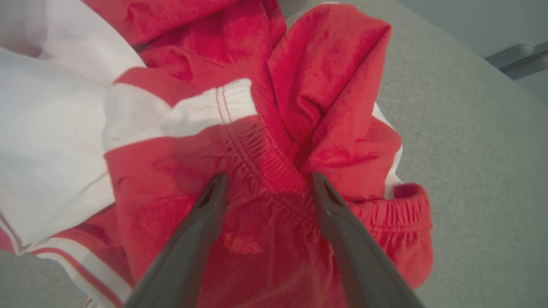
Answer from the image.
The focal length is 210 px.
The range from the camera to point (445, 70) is 22.3 centimetres.
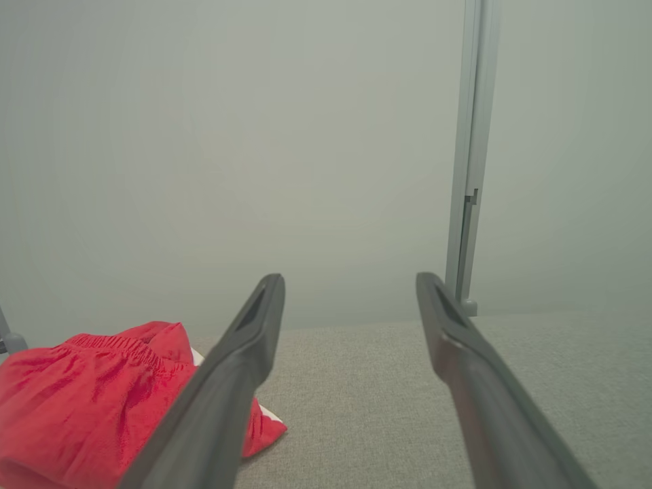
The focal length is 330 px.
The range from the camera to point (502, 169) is 67.4 centimetres.
